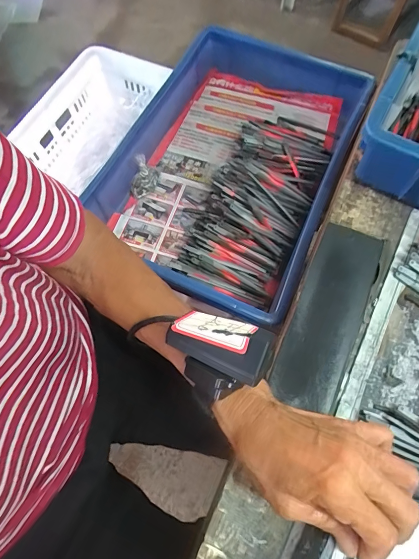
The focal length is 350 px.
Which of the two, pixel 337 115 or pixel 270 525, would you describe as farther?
pixel 337 115

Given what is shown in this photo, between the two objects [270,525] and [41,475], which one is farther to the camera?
[41,475]

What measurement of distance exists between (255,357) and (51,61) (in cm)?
146.0

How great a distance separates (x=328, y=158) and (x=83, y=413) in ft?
1.496

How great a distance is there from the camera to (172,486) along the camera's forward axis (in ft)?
2.690

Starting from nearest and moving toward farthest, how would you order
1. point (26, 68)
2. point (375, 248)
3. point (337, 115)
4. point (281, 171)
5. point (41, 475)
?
point (41, 475)
point (375, 248)
point (281, 171)
point (337, 115)
point (26, 68)

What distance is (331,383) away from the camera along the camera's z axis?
0.299m

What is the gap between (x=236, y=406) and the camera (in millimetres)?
241

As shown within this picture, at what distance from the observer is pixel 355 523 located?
0.634 ft

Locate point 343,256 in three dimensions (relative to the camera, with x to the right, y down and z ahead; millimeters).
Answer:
(131, -22, 343)

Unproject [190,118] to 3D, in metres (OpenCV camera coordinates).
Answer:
(-0.031, -0.260, 0.565)

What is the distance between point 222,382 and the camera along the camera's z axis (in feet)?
0.746

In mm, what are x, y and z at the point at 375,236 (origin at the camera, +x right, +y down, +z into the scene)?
(172, -45, 364)

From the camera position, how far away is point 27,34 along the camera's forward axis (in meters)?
1.334

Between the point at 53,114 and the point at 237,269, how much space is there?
444 mm

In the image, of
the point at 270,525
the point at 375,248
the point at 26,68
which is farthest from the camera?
the point at 26,68

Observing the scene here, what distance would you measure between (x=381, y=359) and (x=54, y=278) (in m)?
0.306

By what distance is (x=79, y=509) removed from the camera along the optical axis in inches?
14.73

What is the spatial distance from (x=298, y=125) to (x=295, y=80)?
6.4 cm

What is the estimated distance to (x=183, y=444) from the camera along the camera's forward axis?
470mm

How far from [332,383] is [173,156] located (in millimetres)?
398

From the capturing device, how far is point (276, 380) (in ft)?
0.992

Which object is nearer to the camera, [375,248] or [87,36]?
[375,248]
